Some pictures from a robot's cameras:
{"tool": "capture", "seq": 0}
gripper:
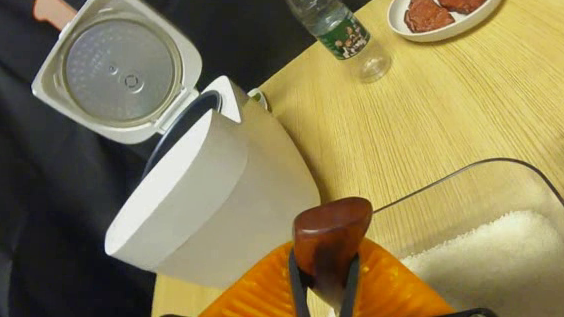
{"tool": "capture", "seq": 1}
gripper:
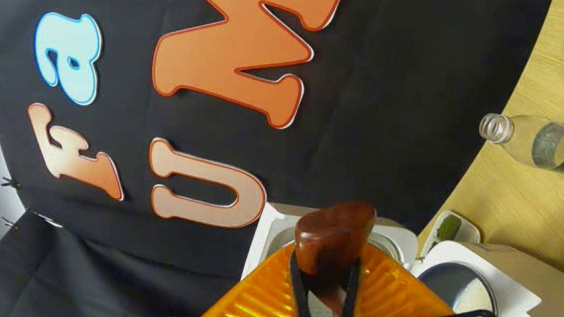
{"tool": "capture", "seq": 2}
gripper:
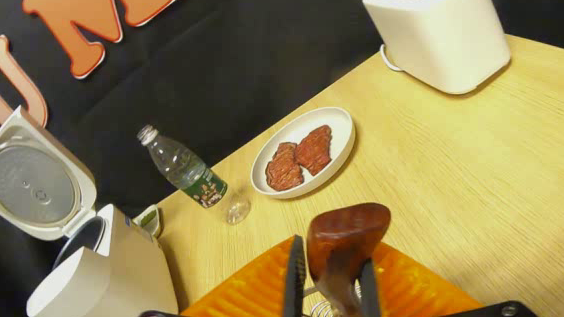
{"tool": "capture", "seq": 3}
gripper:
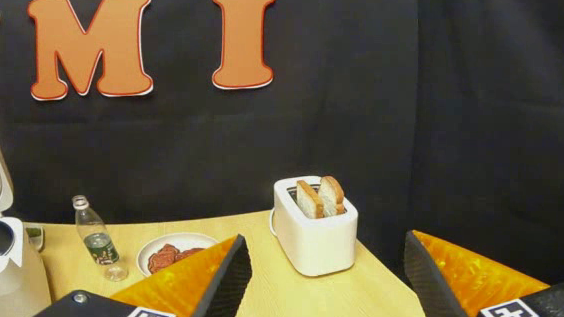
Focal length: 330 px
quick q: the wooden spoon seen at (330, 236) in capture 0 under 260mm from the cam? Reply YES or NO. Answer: YES.
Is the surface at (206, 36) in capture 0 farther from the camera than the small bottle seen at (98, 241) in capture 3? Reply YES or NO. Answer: YES.
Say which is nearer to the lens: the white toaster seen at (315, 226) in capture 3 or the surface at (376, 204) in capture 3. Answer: white toaster seen at (315, 226) in capture 3
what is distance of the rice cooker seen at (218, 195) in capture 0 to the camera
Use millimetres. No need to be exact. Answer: 260
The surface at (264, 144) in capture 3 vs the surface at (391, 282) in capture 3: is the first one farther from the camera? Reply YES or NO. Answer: YES.
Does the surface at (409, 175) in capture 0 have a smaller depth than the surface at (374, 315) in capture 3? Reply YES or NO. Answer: YES.
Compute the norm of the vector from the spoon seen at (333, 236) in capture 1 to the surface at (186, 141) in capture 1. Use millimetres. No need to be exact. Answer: 613
